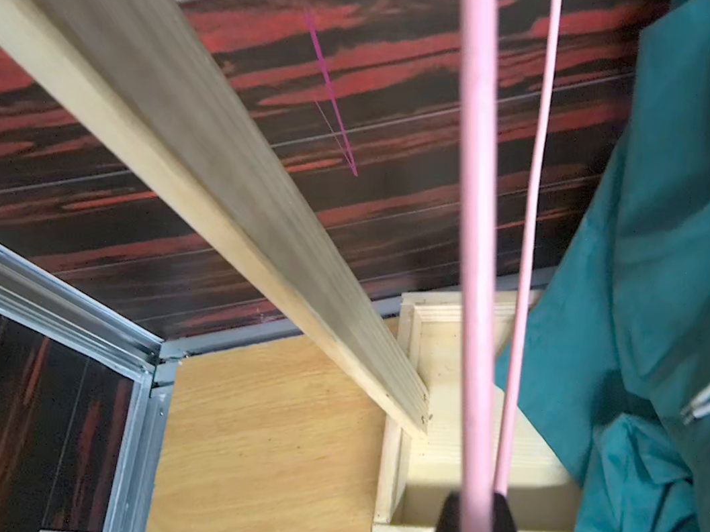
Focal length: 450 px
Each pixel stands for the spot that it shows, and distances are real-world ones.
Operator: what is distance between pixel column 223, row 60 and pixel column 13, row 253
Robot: 12.7 inches
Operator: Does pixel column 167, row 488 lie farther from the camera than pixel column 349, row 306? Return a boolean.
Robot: True
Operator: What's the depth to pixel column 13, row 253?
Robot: 20.3 inches
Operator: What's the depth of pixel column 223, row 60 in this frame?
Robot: 12.5 inches
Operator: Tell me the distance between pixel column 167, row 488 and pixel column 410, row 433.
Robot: 10.9 inches
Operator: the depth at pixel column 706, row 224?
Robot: 8.1 inches
